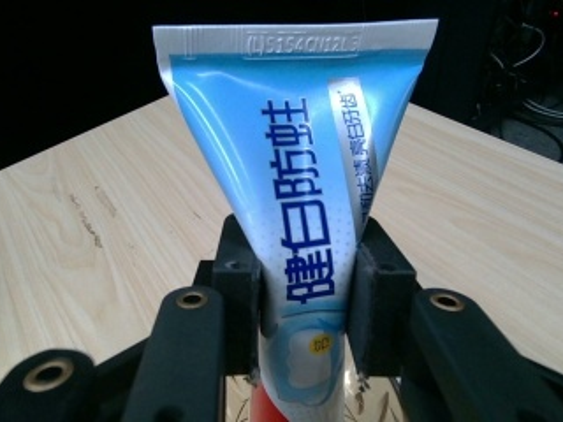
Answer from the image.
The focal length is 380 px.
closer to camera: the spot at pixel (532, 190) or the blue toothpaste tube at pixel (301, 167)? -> The blue toothpaste tube at pixel (301, 167)
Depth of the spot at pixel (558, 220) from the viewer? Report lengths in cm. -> 28.3 centimetres
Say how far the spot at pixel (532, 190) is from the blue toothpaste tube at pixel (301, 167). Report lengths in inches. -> 11.5 inches
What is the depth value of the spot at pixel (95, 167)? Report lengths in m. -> 0.388 metres
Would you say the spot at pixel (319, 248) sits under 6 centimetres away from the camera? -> No
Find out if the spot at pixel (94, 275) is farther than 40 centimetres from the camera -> No
